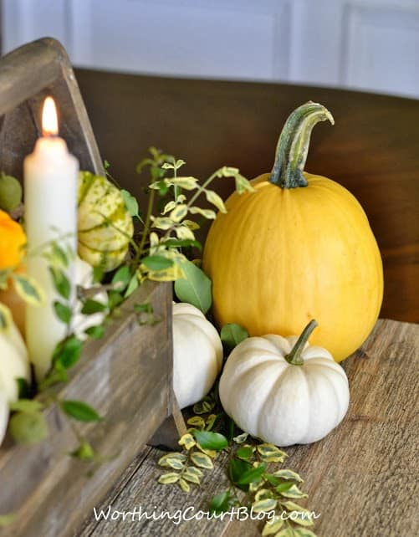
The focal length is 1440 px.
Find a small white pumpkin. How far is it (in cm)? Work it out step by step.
Location: (284, 389)
Edge pixels: (222, 374), (348, 404)
Apparent size = √((348 − 222)² + (404 − 374)²) = 130 px
Actual size ≈ 9.9 cm
Depth = focal length × actual size ÷ apparent size = 1440 × 9.9 ÷ 130 = 109.7 cm
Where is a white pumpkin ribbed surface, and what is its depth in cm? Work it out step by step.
Location: (194, 354)
Edge pixels: (191, 304), (195, 402)
Apparent size = √((195 − 191)² + (402 − 304)²) = 98 px
Actual size ≈ 7.8 cm
Depth = focal length × actual size ÷ apparent size = 1440 × 7.8 ÷ 98 = 114.6 cm
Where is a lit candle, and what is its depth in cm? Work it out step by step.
Location: (48, 227)
Edge pixels: (41, 378), (53, 102)
Apparent size = √((53 − 41)² + (378 − 102)²) = 276 px
Actual size ≈ 17.2 cm
Depth = focal length × actual size ÷ apparent size = 1440 × 17.2 ÷ 276 = 89.7 cm
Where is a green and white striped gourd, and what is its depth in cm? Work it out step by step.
Location: (102, 222)
Edge pixels: (94, 175), (109, 270)
Apparent size = √((109 − 94)² + (270 − 175)²) = 96 px
Actual size ≈ 6.8 cm
Depth = focal length × actual size ÷ apparent size = 1440 × 6.8 ÷ 96 = 102.0 cm
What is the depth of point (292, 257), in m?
1.170
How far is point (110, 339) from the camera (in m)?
0.983
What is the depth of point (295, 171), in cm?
119.5
